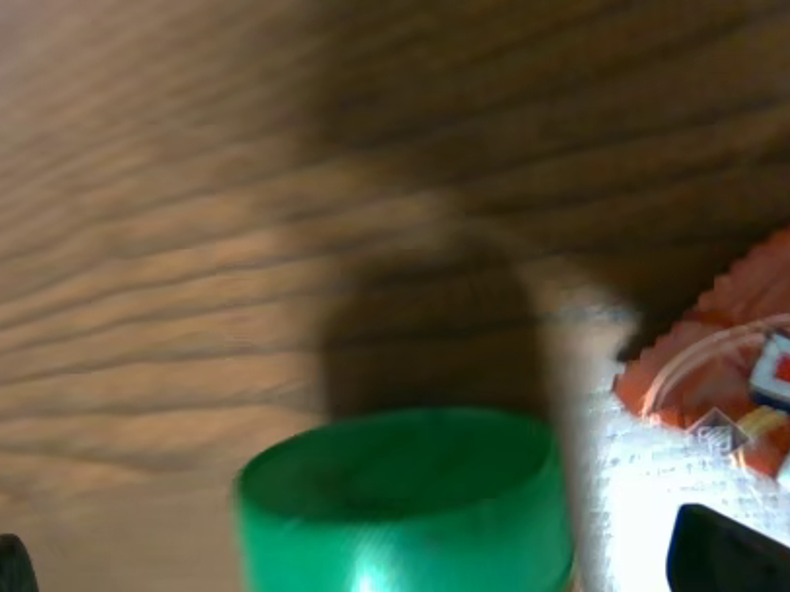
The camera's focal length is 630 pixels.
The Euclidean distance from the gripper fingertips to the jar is 1.3 cm.
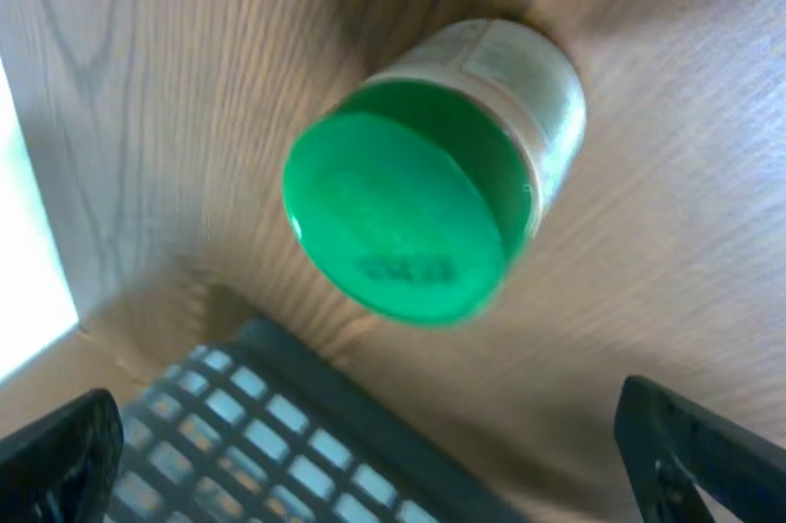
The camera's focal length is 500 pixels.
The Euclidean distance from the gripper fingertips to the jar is 5.7 cm.
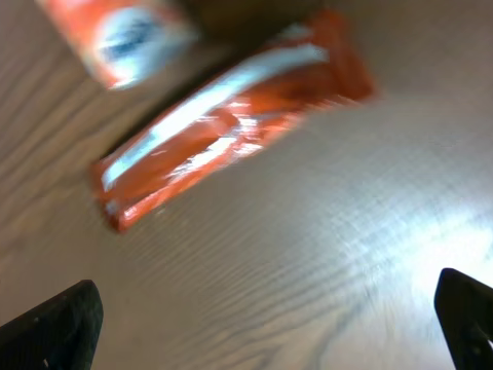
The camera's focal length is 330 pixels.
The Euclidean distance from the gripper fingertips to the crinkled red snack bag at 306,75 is 12.1 cm.
